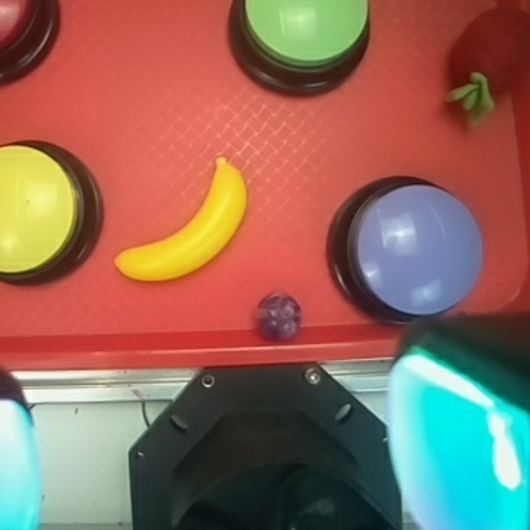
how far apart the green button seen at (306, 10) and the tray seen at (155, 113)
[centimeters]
10.7 centimeters

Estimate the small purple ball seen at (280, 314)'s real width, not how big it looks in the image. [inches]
1.0 inches

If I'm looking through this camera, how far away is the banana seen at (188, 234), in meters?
0.279 meters

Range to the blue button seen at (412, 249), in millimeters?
257 millimeters

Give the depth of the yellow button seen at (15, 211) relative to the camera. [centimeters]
25.8 centimeters

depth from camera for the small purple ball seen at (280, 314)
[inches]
10.8 inches

